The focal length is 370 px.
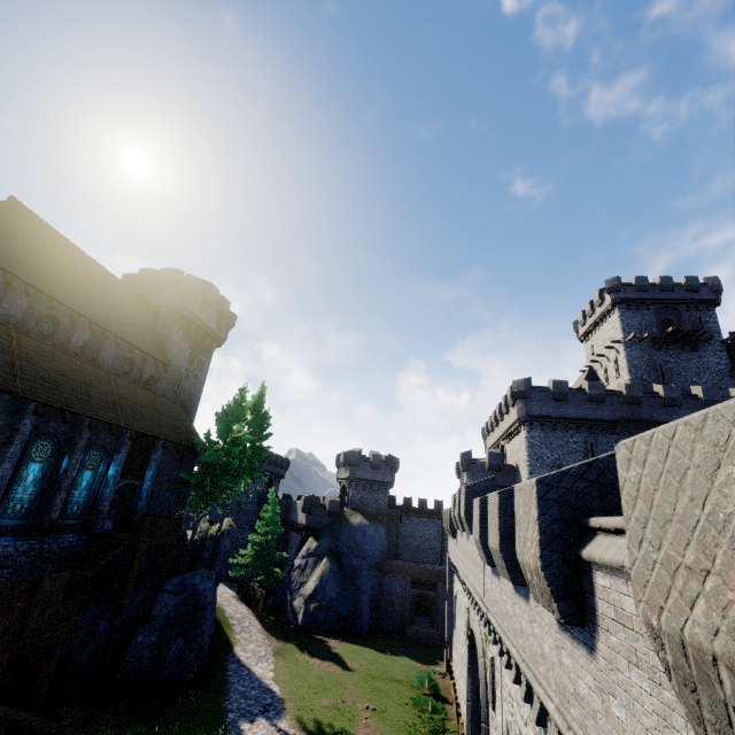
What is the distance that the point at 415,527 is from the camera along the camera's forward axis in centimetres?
4512

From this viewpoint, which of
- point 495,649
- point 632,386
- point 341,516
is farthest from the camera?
point 341,516

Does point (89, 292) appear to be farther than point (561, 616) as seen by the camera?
Yes

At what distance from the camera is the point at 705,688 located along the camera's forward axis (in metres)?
2.02

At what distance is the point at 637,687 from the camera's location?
139 inches

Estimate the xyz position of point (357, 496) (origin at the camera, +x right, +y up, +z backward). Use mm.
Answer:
(-1176, -15568, -44281)

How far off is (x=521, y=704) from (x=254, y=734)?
640 inches

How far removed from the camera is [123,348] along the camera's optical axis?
25.7 meters

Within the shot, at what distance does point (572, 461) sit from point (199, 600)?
3014cm

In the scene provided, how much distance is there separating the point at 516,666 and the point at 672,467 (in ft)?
29.8

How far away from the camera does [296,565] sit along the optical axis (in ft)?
127

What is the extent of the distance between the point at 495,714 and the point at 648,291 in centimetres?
4543

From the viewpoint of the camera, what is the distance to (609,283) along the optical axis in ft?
141

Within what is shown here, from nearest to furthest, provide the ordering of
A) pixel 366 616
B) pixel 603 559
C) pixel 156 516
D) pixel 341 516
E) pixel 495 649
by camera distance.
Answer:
1. pixel 603 559
2. pixel 495 649
3. pixel 156 516
4. pixel 366 616
5. pixel 341 516

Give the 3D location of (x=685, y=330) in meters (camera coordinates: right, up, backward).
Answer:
(32.75, 3.85, -37.91)

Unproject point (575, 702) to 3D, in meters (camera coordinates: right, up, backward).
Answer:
(2.76, -4.44, -4.87)

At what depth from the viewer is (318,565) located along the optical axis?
37656mm

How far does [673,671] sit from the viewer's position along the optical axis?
2291 millimetres

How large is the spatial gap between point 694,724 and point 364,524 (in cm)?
4123

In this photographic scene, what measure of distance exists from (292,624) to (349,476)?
1563 cm

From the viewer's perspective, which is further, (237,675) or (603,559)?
(237,675)

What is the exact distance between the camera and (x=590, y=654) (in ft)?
14.8

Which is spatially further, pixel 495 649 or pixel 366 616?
pixel 366 616
